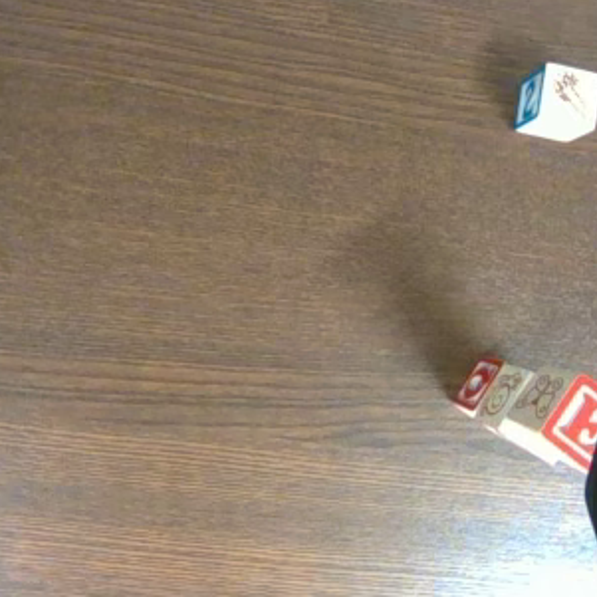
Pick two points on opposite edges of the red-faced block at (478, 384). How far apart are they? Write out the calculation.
True size ≈ 3.1 cm
Opposite edges: (462, 411), (496, 357)
Apparent size = √((496 − 462)² + (411 − 357)²) = 64 px
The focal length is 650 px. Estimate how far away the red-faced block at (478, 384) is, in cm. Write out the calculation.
Depth = focal length × true size / apparent size = 650 × 3.1 / 64 = 31.5 cm
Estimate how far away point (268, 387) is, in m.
0.33
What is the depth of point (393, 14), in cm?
35.4
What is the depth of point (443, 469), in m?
0.33
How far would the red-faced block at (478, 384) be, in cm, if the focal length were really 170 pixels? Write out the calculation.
Depth = focal length × true size / apparent size = 170 × 3.1 / 64 = 8.2 cm
